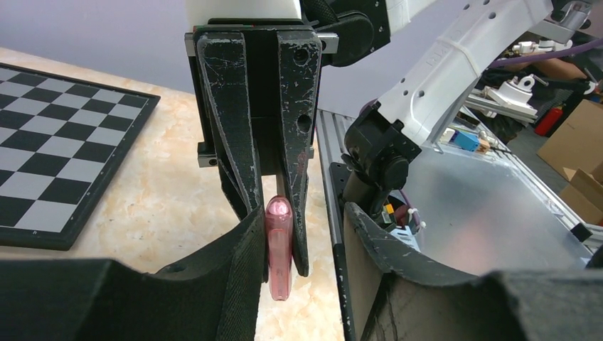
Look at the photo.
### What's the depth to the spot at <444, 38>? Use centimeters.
roughly 34.7 cm

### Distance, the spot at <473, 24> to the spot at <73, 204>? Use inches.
roughly 18.1 in

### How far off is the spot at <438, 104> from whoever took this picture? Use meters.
roughly 0.352 m

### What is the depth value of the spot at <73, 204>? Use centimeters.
roughly 31.1 cm

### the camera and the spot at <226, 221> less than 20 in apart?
yes

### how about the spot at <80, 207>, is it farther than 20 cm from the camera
yes

